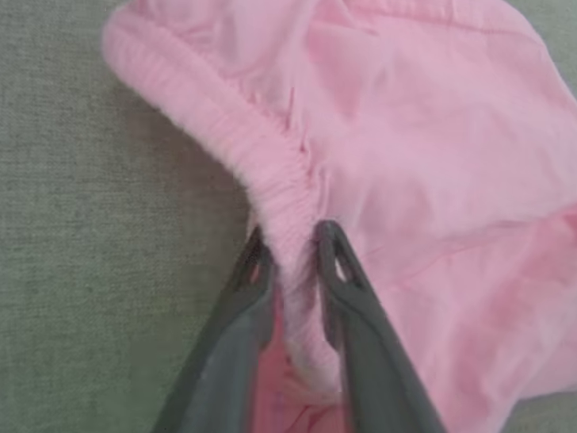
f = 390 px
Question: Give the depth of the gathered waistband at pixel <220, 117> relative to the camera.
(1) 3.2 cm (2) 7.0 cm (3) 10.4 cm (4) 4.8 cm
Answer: (3) 10.4 cm

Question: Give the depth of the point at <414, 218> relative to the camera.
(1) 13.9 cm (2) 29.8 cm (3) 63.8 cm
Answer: (1) 13.9 cm

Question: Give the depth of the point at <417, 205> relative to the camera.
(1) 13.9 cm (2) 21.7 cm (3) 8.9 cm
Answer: (1) 13.9 cm

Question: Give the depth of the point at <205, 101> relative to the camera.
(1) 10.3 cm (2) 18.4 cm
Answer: (1) 10.3 cm

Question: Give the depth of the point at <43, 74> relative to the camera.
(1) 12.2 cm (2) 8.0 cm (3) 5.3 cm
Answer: (1) 12.2 cm

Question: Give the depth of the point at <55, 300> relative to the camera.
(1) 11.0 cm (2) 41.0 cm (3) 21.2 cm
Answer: (1) 11.0 cm

